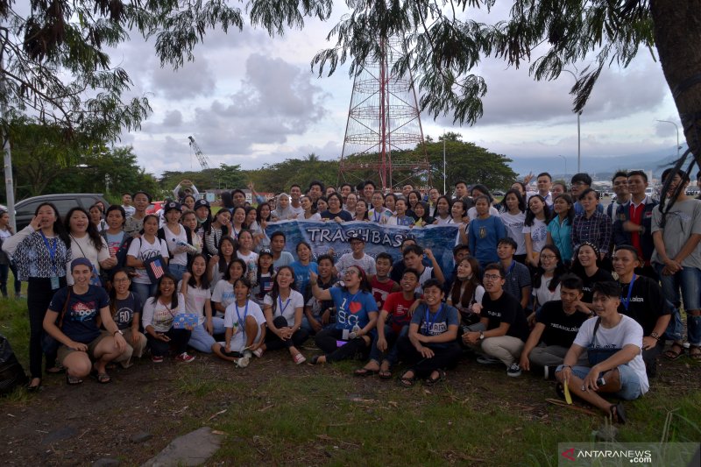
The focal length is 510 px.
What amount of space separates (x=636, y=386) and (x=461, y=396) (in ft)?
4.71

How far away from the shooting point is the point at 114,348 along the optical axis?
517 cm

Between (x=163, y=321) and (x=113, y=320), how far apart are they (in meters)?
0.51

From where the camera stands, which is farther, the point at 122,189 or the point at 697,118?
the point at 122,189

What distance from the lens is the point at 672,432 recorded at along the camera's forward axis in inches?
138

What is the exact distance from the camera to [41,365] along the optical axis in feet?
17.0

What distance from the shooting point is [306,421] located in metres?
4.08

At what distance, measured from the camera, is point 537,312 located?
5.18 m

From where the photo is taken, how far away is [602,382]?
419 cm

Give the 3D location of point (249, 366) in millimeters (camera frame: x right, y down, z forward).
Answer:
(-1101, 1450, 5543)

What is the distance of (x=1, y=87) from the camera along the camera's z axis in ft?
16.4

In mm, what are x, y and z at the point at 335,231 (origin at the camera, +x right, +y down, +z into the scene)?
(-234, -27, 7777)

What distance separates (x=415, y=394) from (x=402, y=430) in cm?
81

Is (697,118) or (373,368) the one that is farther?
(373,368)

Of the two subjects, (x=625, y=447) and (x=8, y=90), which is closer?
(x=625, y=447)

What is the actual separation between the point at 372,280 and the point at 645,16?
388 centimetres

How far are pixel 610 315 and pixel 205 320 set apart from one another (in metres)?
4.39

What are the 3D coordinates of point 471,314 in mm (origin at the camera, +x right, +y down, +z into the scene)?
(1339, 889, 5617)

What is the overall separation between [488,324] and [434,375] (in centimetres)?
89

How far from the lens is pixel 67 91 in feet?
17.5

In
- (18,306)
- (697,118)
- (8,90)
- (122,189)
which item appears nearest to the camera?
(697,118)

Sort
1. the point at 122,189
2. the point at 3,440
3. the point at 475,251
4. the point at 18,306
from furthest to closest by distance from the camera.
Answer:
the point at 122,189, the point at 18,306, the point at 475,251, the point at 3,440

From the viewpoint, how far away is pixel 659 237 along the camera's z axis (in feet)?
16.9
